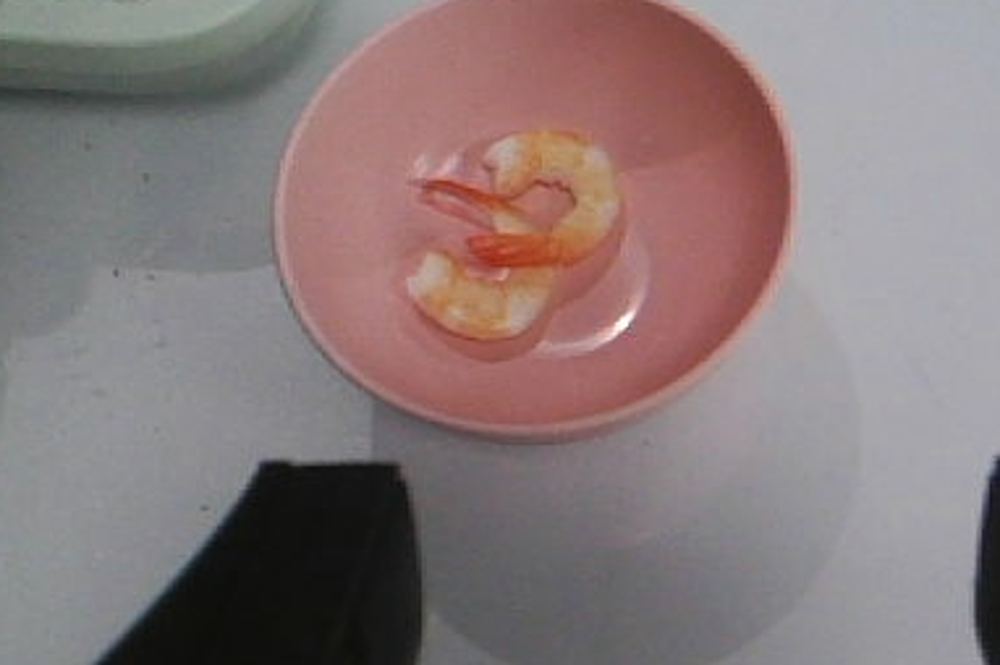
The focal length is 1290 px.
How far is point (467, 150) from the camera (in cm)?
37.8
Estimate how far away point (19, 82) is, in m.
0.380
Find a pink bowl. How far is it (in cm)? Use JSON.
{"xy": [611, 64], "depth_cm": 37.1}
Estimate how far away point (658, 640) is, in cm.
33.2
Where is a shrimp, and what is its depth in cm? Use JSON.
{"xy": [530, 158], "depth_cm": 37.7}
